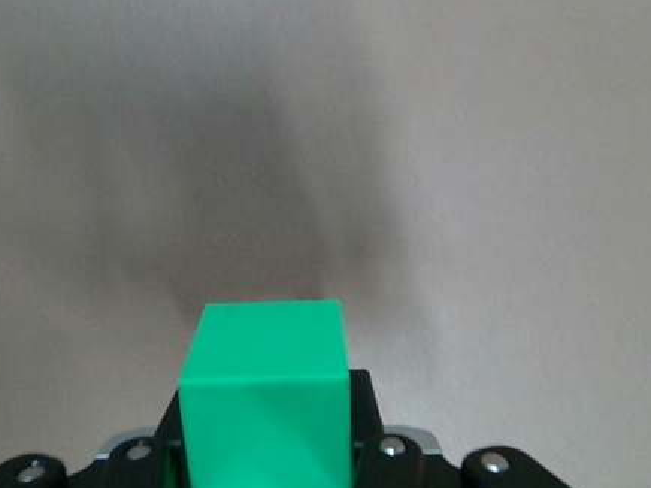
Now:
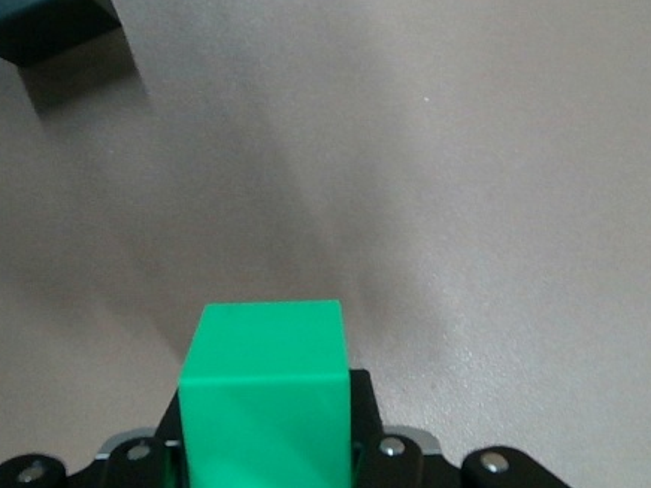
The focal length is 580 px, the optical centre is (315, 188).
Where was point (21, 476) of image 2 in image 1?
on the gripper
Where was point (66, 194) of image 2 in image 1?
out of view
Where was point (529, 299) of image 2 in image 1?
[334, 107]
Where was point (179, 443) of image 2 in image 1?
on the gripper
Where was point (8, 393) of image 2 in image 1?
out of view
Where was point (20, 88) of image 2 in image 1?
out of view
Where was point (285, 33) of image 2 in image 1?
out of view
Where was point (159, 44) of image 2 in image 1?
out of view
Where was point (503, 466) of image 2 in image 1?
on the gripper
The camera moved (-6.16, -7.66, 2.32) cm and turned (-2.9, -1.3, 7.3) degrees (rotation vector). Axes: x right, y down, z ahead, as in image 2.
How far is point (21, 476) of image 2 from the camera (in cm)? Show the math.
Same point in image 1: it moves with the camera, so can't triangulate
Depth by eye ~ 10.5 cm
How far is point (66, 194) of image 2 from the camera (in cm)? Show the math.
Same point in image 1: out of view, so can't triangulate
Depth by eye ~ 18.5 cm
